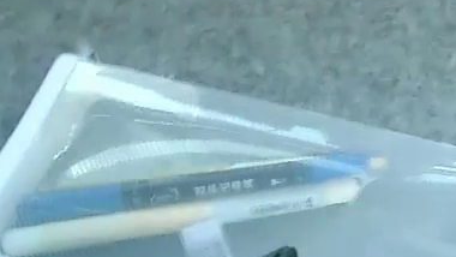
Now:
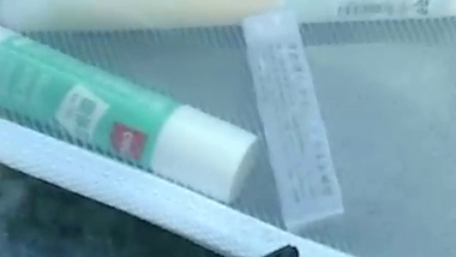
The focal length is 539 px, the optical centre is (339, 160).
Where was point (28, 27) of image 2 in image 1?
[26, 252]
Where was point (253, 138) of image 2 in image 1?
out of view
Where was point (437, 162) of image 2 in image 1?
out of view
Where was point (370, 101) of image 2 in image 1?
out of view
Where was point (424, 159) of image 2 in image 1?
out of view
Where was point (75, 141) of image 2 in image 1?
out of view
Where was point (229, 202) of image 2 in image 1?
out of view
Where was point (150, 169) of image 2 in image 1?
out of view
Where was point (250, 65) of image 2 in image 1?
out of view
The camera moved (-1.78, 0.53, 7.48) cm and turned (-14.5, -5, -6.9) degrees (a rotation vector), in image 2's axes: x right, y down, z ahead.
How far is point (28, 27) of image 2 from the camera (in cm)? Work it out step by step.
Match in image 1: (26, 252)
Lens distortion: small
Corrected for the turn = (26, 252) rotated by (14.5, 5, 6.9) degrees = (86, 80)
Parallax in x = 86 - 28 = 58 px
Pixels from centre = 86 - 339 = -253 px
Depth = (focal length * move right - pixels from centre * move ahead) / parallax = (539 * (-1.78) - (-253) * 7.48) / 58 = (-959.42 - (-1892.44)) / 58 = 933.02 / 58 = 16.1 cm
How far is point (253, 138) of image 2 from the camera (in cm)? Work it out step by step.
Match in image 1: out of view, so can't triangulate
Depth by eye ≈ 14.7 cm
